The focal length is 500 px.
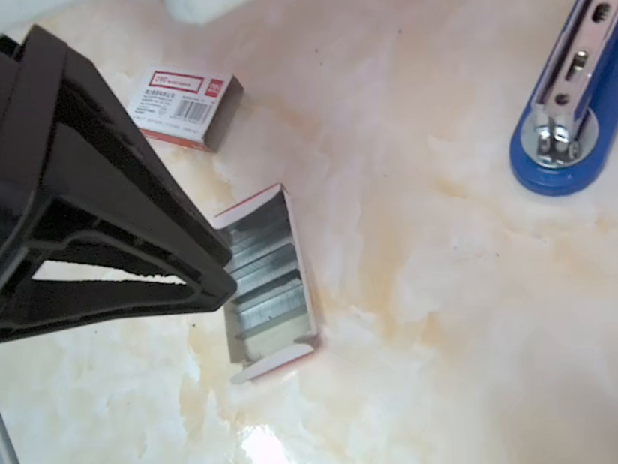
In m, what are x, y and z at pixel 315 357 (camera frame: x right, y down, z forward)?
(0.004, 0.050, 0.214)

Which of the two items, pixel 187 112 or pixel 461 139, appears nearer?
pixel 461 139

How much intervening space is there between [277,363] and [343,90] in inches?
5.13

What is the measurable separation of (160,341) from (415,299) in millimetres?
129

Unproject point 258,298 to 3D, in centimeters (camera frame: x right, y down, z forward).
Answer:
(-2.1, 2.8, 23.0)

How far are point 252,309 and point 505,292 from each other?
0.110 m

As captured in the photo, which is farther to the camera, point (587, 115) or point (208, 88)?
point (208, 88)

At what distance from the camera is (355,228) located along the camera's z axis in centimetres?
22.7

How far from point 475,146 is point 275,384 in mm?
129

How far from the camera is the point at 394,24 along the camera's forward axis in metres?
0.258

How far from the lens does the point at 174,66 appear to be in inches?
12.98

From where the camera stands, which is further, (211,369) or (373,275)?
(211,369)

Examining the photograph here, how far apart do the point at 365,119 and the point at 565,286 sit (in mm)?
119

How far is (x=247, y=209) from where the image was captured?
0.809 feet

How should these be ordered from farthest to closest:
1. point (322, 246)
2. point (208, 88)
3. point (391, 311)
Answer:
1. point (208, 88)
2. point (322, 246)
3. point (391, 311)

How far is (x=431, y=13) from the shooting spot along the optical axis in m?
0.250

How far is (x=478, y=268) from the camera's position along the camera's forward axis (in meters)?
0.194

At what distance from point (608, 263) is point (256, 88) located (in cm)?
19.9

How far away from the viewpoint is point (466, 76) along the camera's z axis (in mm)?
228

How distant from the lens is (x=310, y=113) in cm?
26.3

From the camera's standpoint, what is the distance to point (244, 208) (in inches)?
9.76

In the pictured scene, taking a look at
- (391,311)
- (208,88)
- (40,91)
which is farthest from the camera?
(208,88)

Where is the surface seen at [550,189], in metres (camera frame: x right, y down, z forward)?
(0.095, -0.015, 0.187)
